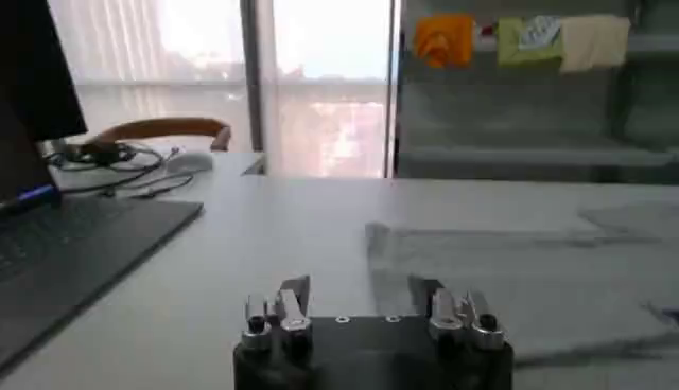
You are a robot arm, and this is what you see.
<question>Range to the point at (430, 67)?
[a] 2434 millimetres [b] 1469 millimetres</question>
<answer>[b] 1469 millimetres</answer>
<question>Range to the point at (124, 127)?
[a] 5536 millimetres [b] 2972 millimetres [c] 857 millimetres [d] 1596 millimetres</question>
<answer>[d] 1596 millimetres</answer>
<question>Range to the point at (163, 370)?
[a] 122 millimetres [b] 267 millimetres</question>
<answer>[b] 267 millimetres</answer>
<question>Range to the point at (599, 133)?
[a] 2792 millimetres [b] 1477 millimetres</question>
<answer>[b] 1477 millimetres</answer>
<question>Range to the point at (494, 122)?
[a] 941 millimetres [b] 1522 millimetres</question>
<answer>[b] 1522 millimetres</answer>
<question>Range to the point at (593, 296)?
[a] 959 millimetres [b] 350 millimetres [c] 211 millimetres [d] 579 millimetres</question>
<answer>[b] 350 millimetres</answer>
